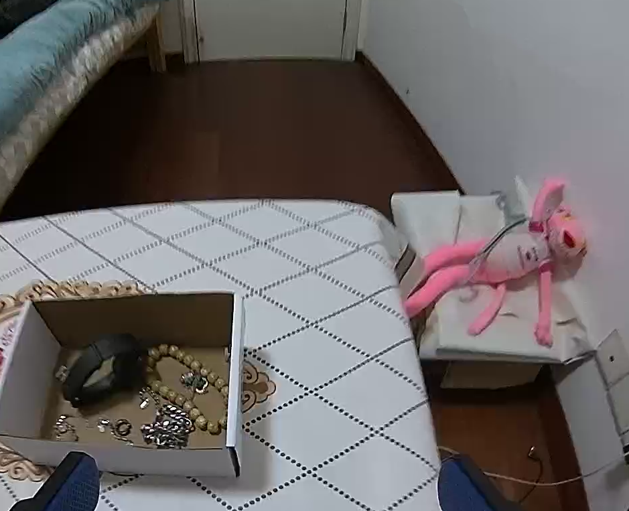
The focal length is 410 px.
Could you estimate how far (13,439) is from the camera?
200mm

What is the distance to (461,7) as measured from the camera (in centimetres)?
102.6

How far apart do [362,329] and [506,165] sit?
78.6 centimetres

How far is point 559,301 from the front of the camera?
70.3cm

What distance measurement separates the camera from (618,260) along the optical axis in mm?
587

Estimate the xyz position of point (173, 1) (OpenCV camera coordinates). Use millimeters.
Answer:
(-663, -1364, 1768)

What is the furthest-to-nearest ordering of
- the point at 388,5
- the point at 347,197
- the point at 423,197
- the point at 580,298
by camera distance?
the point at 388,5 > the point at 347,197 > the point at 423,197 > the point at 580,298

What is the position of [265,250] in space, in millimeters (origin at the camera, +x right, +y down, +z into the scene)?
(-50, -5, 428)

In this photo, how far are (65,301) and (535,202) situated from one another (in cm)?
80.0

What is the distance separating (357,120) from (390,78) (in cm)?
33.0

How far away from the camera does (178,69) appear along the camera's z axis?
1.99m

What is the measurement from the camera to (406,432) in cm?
30.0

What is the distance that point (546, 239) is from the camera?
0.70 metres

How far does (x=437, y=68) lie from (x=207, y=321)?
50.78 inches

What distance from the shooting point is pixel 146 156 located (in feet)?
4.42

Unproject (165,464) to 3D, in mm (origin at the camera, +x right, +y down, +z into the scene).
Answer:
(-97, 135, 232)

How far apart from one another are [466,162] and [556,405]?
72.2cm

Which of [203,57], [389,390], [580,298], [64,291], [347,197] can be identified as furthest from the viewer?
[203,57]

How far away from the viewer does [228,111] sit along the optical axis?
1.61m

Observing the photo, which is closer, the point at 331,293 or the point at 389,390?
the point at 389,390

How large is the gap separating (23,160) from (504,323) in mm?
957

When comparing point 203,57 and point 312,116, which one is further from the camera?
point 203,57

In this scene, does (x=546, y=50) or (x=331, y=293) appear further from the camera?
(x=546, y=50)
